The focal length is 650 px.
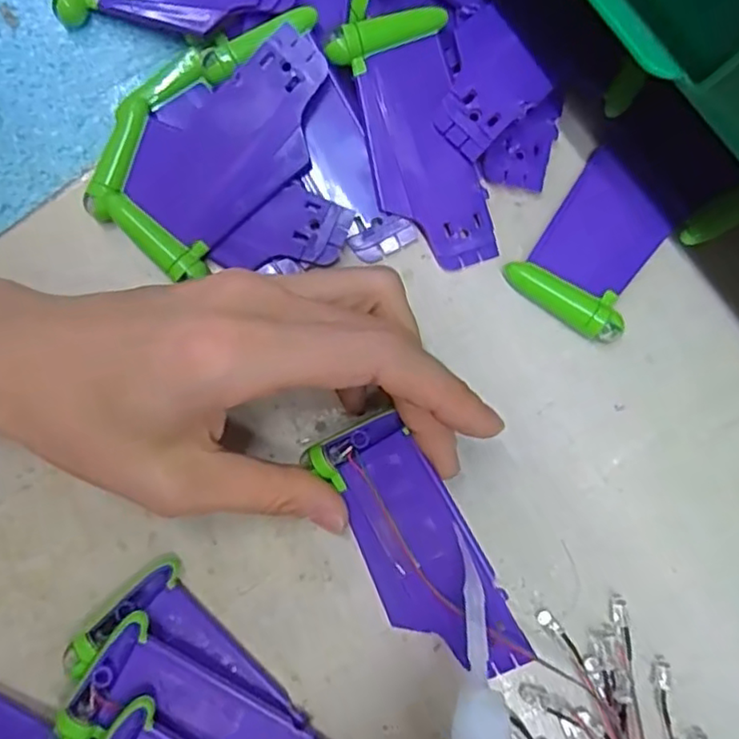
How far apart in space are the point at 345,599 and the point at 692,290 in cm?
16.3

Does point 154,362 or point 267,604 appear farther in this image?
point 267,604

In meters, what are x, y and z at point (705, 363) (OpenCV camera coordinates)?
(0.119, -0.002, 0.231)

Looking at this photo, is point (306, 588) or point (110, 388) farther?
point (306, 588)

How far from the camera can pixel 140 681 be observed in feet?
0.674

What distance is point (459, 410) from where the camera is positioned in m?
0.183

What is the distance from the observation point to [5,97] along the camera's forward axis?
0.238 metres

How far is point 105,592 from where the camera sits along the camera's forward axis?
0.727 feet

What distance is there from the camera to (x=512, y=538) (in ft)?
0.738

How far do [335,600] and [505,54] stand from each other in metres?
0.197

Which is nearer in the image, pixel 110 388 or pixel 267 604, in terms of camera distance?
pixel 110 388

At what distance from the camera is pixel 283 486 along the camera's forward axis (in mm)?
203

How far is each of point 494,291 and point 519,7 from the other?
0.331 feet

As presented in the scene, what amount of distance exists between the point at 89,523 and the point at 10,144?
0.468ft

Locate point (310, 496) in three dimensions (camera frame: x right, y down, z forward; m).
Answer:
(-0.019, 0.040, 0.208)

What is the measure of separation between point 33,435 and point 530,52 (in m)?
0.208

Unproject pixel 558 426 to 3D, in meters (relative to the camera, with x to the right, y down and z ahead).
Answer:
(0.066, 0.020, 0.229)

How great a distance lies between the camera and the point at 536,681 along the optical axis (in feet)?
0.722

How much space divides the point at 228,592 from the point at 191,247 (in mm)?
119

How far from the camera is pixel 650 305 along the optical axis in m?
0.230

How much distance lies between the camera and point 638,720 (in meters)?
0.214
